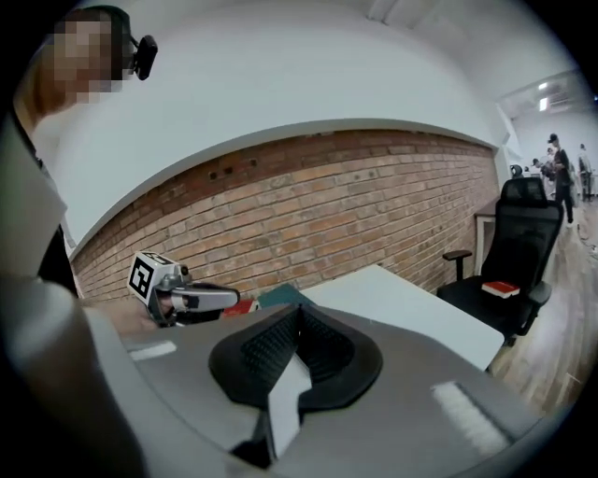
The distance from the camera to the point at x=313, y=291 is 612mm.
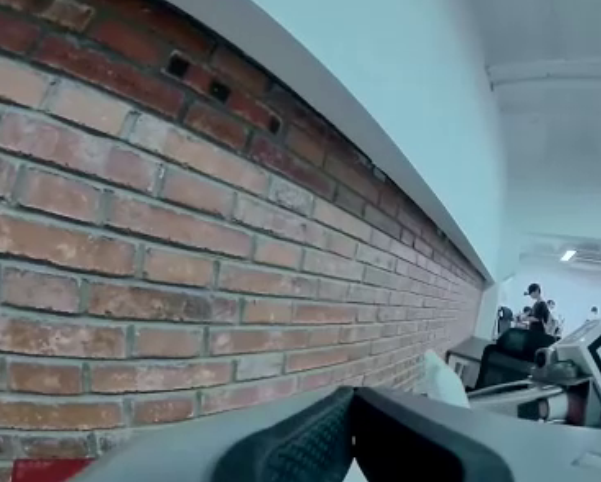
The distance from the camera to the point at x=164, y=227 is 354mm.
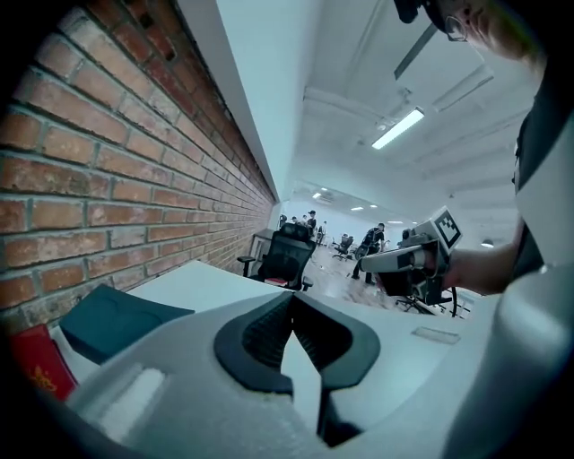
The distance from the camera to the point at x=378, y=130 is 1796mm.
